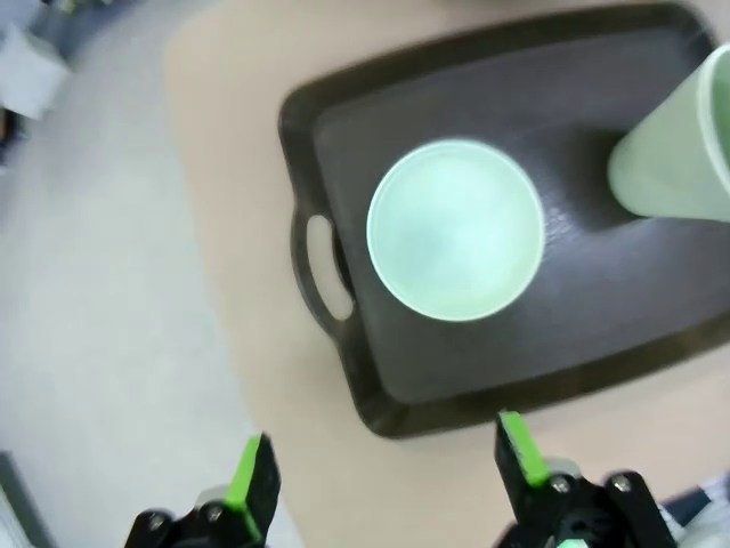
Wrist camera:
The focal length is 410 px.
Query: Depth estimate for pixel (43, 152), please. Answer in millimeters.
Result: 1538
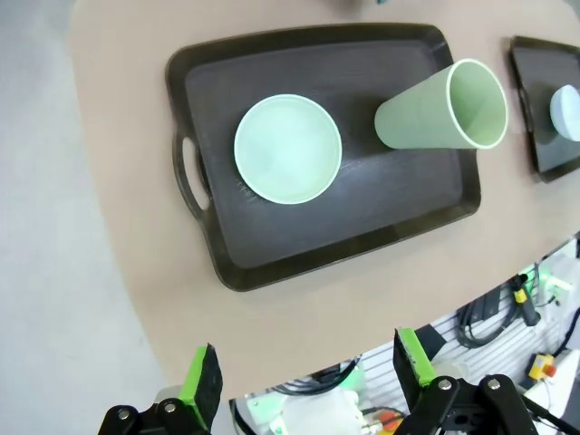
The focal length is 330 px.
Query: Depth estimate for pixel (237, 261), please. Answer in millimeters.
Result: 390
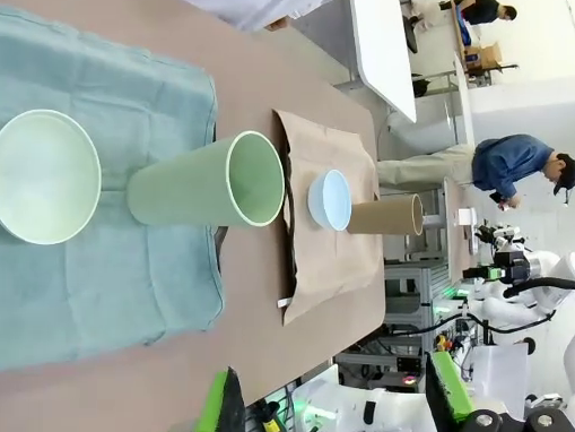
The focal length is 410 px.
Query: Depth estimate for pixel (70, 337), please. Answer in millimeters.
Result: 344
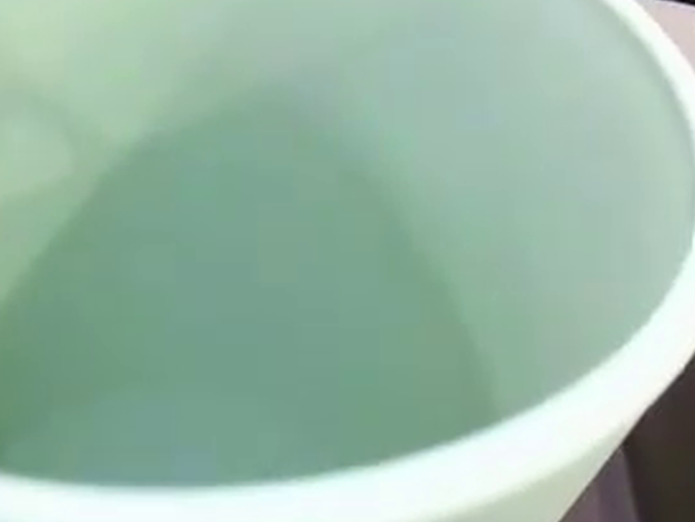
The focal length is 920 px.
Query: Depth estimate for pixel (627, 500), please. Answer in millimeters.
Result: 238
